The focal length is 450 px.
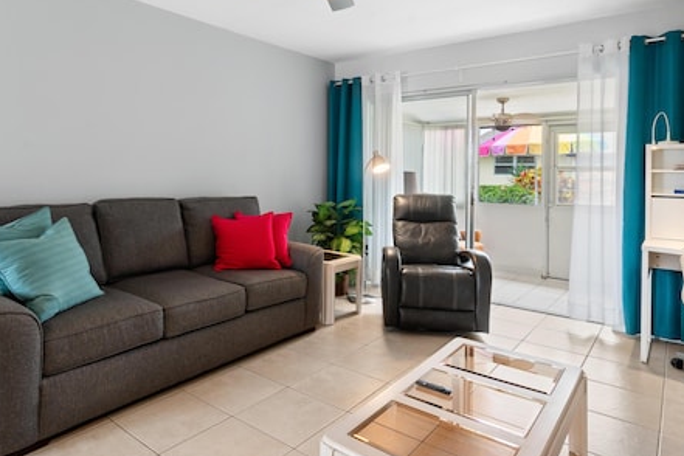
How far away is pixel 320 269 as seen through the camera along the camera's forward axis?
11.1 ft

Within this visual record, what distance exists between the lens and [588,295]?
3.86m

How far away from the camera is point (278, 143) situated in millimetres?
4404

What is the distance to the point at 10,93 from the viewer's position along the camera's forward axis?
2.49 meters

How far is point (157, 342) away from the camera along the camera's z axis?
239cm

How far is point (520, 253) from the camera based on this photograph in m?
5.64

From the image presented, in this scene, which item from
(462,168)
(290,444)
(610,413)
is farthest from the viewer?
(462,168)

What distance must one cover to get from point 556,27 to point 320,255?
2733 millimetres

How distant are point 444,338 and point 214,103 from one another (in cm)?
262

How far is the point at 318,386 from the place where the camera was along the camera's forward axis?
2.65 meters

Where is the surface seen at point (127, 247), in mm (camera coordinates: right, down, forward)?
(-1396, 123, 2873)

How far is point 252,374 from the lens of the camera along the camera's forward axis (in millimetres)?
2778

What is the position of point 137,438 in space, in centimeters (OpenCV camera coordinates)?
(-94, 95, 209)

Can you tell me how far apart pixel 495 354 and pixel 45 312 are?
2.09m

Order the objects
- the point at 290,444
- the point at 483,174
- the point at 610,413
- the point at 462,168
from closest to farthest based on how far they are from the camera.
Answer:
1. the point at 290,444
2. the point at 610,413
3. the point at 462,168
4. the point at 483,174

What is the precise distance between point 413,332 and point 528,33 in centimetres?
272

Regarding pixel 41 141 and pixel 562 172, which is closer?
pixel 41 141

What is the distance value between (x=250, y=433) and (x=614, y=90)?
351 cm

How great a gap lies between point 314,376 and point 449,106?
3224 millimetres

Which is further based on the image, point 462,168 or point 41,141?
point 462,168

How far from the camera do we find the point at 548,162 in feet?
18.1

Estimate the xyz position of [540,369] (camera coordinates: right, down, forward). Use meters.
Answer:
(0.84, 0.60, 2.08)

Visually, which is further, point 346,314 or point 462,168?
point 462,168
